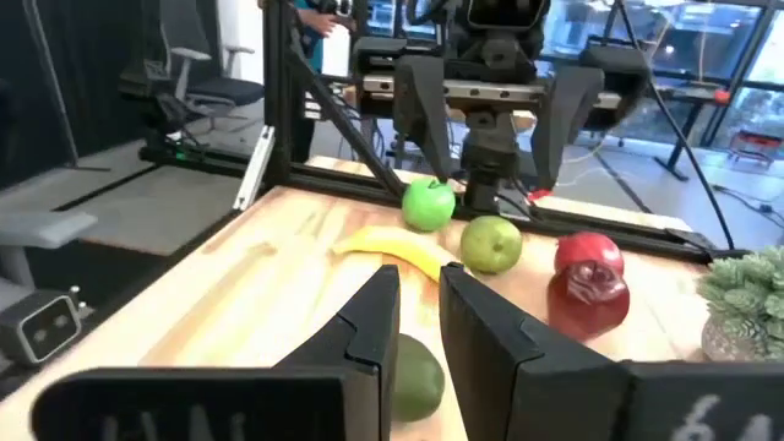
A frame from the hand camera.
Scanning the image column by column from left to right, which do you reach first, the dark red apple at 586,288 or the yellow banana?
Answer:
the yellow banana
If the camera focused exactly on the dark red apple at 586,288, would the green apple at 429,197 be blurred because it lies behind the focus or in front of the focus?
Answer:
behind the focus
Tap the yellow banana on its side farthest from the dark red apple at 586,288. Does it scoot left or right as the camera sees it?
Answer:
right
If the photo were read like a map with north at the top, which of the green apple at 429,197 or the dark red apple at 586,288 would be further north?
Answer:
the green apple
Would the camera flash's light be stronger by the time it reached the dark red apple at 586,288 than at the green apple at 429,197?
Answer:
yes
